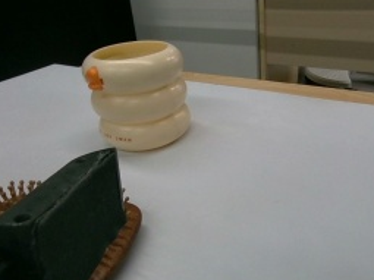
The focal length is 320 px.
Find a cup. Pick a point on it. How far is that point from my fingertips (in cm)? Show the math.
Where the fingertips would meet: pixel (262, 159), depth ≈ 11.2 cm
Cup: pixel (138, 94), depth ≈ 30.9 cm
Forward = object depth - fingertip depth = 30.9 - 11.2 = 19.7 cm
Right of the fingertips ≈ -10.4 cm
Down from the fingertips ≈ -5.1 cm
Straight-line distance = √(forward² + right² + down²) = √(19.7² + (-10.4)² + (-5.1)²) = 22.9 cm
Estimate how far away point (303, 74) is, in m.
2.079
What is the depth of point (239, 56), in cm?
158.3
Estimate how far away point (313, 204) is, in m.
0.253
